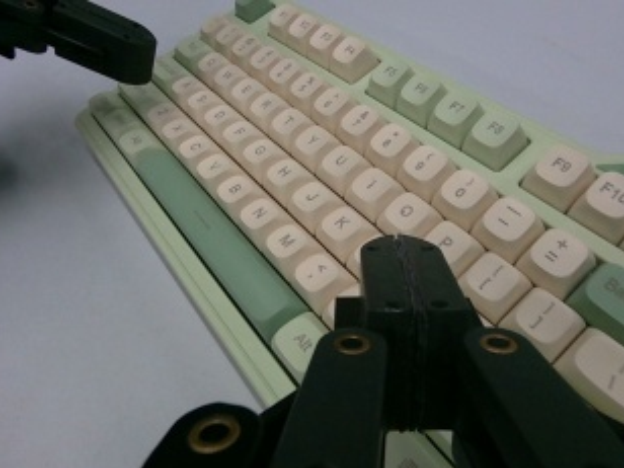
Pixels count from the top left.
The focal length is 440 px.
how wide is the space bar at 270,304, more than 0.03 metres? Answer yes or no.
No
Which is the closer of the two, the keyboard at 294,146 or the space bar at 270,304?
The space bar
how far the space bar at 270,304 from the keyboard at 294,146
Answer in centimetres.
About 7.3 centimetres
